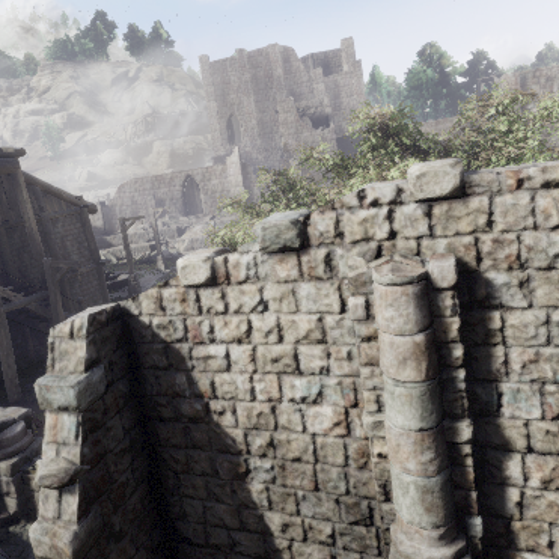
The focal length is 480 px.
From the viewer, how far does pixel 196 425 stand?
8.24m

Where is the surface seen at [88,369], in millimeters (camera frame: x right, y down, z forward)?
(-2951, 1353, 7353)

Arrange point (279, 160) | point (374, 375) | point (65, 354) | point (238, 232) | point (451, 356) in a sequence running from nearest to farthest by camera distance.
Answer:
point (451, 356) < point (374, 375) < point (65, 354) < point (238, 232) < point (279, 160)

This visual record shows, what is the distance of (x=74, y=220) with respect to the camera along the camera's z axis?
22.5 meters

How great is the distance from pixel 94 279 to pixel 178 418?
17.1m

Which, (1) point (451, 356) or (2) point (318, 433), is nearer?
(1) point (451, 356)

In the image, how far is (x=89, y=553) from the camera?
729 centimetres

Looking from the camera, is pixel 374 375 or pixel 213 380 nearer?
pixel 374 375

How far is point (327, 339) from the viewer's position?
703 centimetres

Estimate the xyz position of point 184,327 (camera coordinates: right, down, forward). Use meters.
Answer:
(-1.56, 0.74, 7.80)

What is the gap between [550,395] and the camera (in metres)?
6.24

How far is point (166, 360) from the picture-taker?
8093 mm

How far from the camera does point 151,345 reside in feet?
26.6

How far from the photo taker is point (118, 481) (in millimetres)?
7930

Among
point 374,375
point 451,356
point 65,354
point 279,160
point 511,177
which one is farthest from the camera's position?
point 279,160

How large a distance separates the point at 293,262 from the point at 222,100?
6033cm

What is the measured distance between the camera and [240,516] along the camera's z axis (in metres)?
8.42

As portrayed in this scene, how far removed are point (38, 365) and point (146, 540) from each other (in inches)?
544

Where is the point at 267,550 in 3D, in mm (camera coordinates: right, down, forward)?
(-240, 4438, 8419)

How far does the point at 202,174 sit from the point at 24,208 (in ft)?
93.0

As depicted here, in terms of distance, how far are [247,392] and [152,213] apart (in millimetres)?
29220

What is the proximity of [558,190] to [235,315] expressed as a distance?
4514 millimetres

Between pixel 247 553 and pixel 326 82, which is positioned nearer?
pixel 247 553
